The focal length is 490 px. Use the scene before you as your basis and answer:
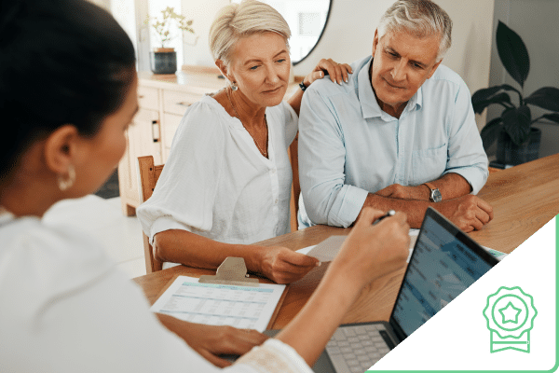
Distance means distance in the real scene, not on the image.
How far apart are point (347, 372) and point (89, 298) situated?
474 millimetres

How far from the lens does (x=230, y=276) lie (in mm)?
1103

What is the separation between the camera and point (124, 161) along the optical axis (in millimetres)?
3805

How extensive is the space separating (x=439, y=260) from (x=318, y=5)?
98.5 inches

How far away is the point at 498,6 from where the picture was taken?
344 cm

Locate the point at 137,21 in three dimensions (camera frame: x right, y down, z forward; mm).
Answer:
(-1313, -1520, 4555)

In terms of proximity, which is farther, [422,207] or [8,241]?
[422,207]

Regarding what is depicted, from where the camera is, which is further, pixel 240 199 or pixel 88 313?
pixel 240 199

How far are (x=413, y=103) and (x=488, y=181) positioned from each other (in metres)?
0.47

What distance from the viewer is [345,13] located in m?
2.90

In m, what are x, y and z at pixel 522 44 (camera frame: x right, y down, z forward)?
(1.46, -0.86, 2.97)

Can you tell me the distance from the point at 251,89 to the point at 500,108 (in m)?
2.73

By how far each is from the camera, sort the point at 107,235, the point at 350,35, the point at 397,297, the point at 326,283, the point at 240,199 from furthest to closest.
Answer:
1. the point at 107,235
2. the point at 350,35
3. the point at 240,199
4. the point at 397,297
5. the point at 326,283

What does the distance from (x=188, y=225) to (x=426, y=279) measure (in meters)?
0.66

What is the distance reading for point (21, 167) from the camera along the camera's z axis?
0.49 meters

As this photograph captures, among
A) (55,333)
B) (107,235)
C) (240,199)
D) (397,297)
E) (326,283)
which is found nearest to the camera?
(55,333)

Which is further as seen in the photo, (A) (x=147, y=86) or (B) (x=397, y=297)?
(A) (x=147, y=86)

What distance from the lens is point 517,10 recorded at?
3.42 meters

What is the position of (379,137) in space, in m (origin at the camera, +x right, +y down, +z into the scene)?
(0.34, -0.17, 1.67)

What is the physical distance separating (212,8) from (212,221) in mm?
2729

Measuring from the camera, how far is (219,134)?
1.39 meters

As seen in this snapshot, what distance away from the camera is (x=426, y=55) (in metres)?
1.52

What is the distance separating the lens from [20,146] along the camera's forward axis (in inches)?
18.9
